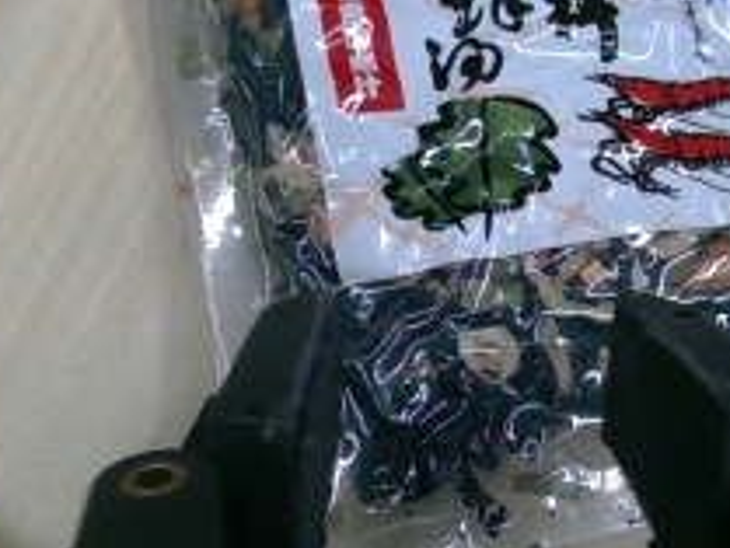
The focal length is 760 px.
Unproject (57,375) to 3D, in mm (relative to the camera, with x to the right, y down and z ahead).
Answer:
(-57, 19, 144)

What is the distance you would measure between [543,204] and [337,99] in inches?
1.77

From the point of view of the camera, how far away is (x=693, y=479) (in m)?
0.08

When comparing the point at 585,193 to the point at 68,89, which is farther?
the point at 68,89

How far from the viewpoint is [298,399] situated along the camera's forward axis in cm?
7.7

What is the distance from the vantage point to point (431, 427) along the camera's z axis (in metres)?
0.13

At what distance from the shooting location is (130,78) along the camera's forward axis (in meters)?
0.17

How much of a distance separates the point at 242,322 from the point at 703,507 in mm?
94

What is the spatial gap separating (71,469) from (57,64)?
8.7 centimetres

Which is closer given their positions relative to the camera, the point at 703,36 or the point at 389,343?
the point at 389,343

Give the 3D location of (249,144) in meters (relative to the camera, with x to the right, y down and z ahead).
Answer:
(-0.022, -0.025, 0.149)

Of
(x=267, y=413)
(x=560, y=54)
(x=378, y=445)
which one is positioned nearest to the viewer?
(x=267, y=413)

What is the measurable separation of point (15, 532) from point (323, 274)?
0.230 feet

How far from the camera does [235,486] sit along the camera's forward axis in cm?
7.2

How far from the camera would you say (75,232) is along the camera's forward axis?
155 mm

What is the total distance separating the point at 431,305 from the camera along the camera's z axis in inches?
5.35

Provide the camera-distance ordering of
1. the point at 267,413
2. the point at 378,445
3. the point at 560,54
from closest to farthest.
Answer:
the point at 267,413 → the point at 378,445 → the point at 560,54

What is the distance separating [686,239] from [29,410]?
126 millimetres

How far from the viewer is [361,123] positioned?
0.486ft

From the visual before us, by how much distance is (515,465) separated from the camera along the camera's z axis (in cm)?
13.0

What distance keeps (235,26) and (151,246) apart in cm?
4.8

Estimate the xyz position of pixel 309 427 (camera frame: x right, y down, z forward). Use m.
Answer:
(-0.006, 0.016, 0.079)

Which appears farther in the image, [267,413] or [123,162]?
[123,162]
